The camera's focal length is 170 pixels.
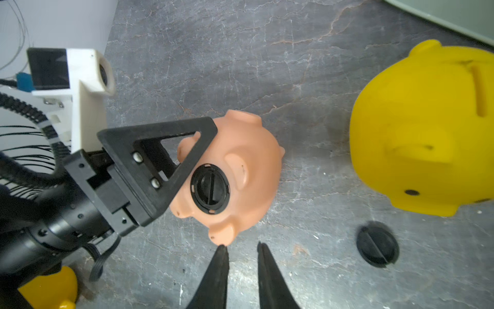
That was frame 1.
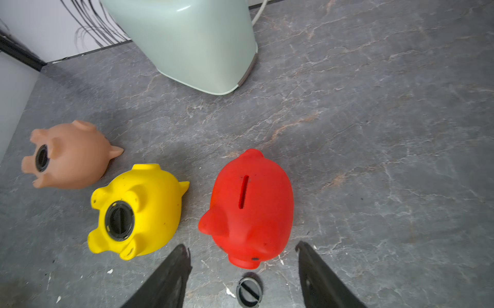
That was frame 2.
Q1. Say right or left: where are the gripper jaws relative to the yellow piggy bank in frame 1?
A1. Left

